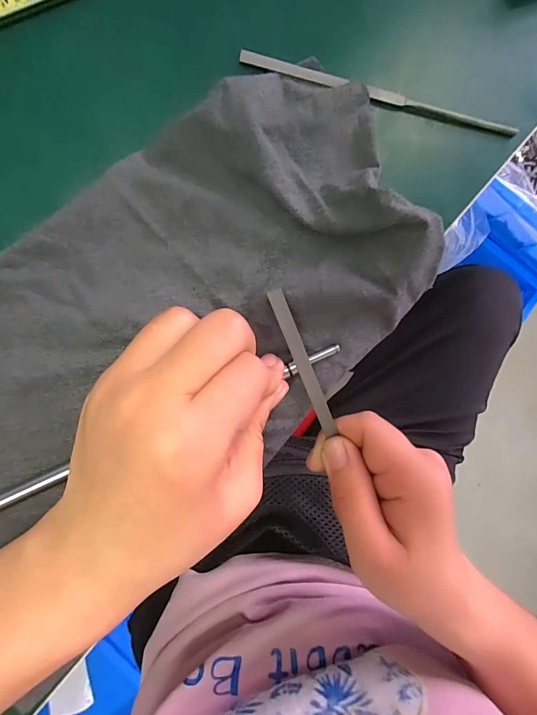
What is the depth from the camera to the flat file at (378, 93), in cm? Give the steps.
Edge pixels: (239, 54), (516, 135)
True size across the view ≈ 13.8 cm
Size in the image = √((516 − 239)² + (135 − 54)²) = 289 px
Focal length ≈ 360 px
Depth = focal length × true size ÷ size in the image = 360 × 13.8 ÷ 289 = 17.2 cm
